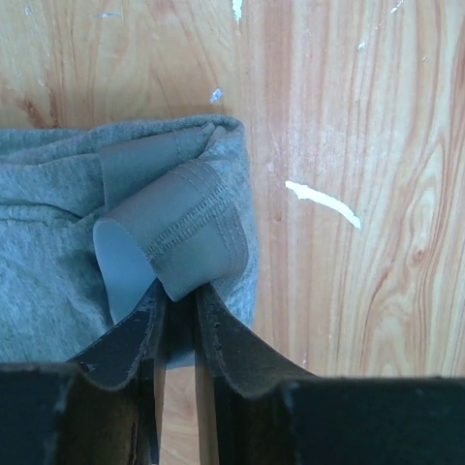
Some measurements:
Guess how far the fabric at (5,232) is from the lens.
Close to 5.5 inches.
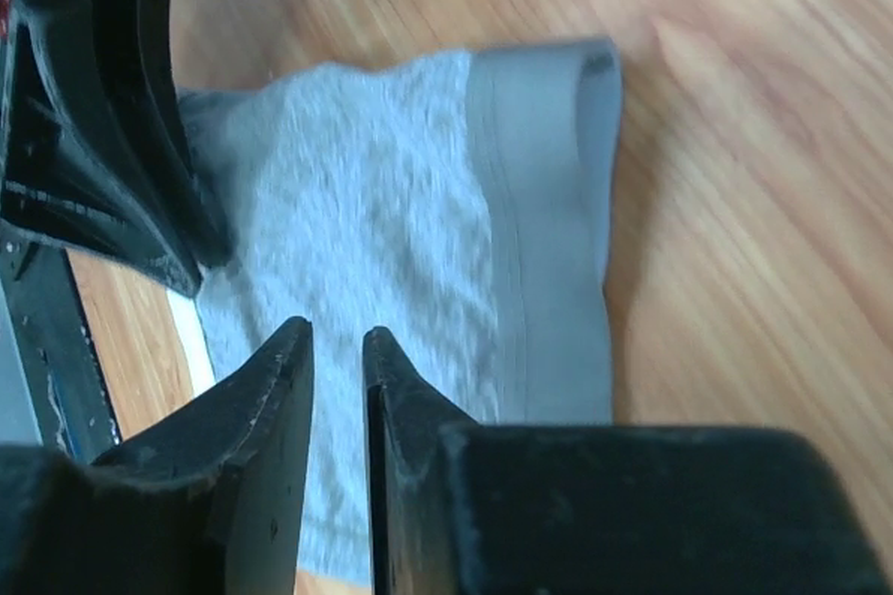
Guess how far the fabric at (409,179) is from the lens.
Close to 7.5 inches.
